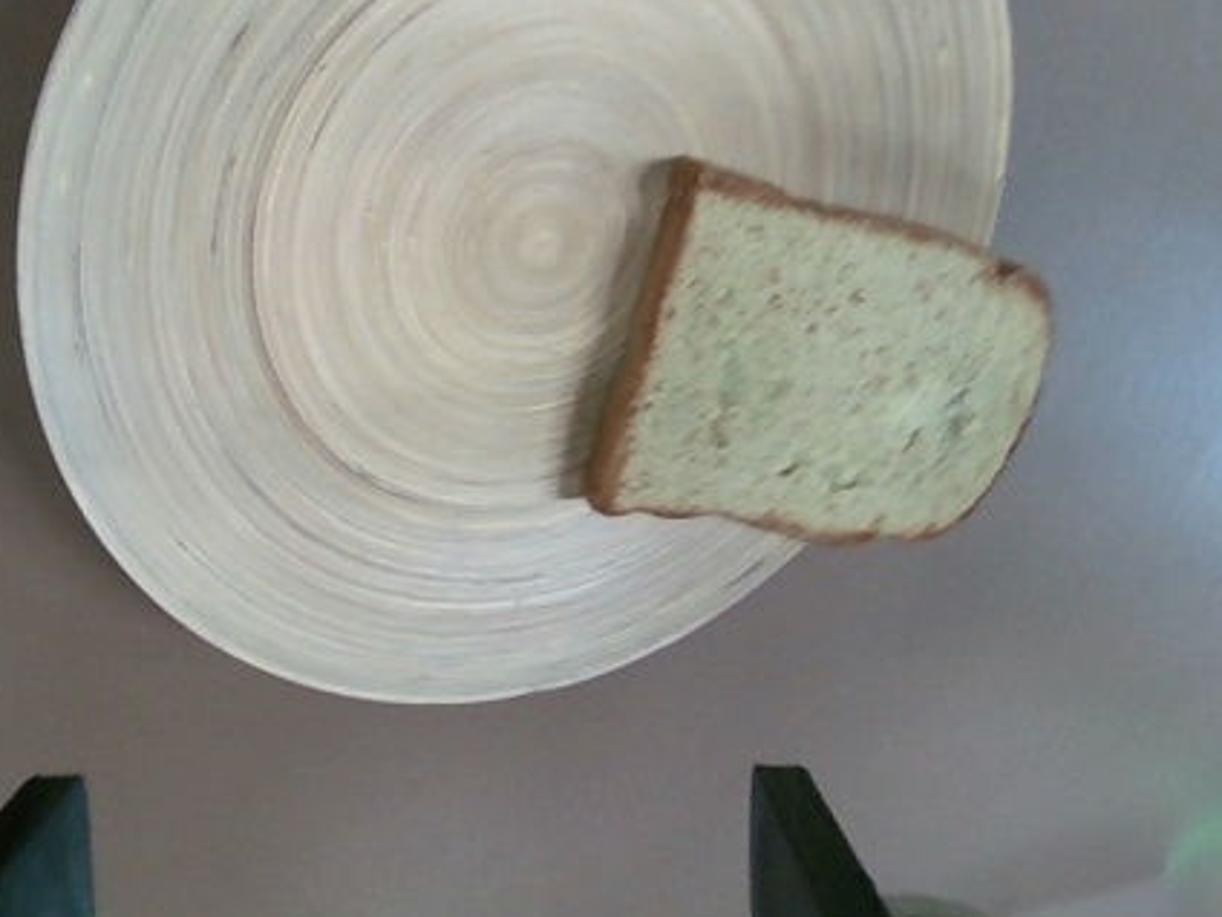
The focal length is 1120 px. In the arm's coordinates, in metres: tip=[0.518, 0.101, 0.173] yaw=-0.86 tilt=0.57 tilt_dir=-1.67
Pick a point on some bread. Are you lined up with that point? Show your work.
Bread: at (828, 373)
Going straight down, the gripper lands at: (201, 338)
Error right in the image ≈ 0.190 m
Error up in the image ≈ -0.041 m
Image right, in the arm's axes = (cos(yaw), sin(yaw)) = (cos(-0.86), sin(-0.86)) = (0.652, -0.758)
Image up, in the arm's axes = (-sin(yaw), cos(yaw)) = (0.758, 0.652)
Move = error right × image right + error up × image up = 0.190 × (0.652, -0.758) + (-0.041) × (0.758, 0.652) = (0.093, -0.171) m
New position = tip + move = (0.518, 0.101) + (0.093, -0.171) = (0.611, -0.070) m
Length of the move = √(0.093² + (-0.171)²) = 0.195 m
Lined up (within 0.02 m)? 0.195 ≥ 0.02, so no
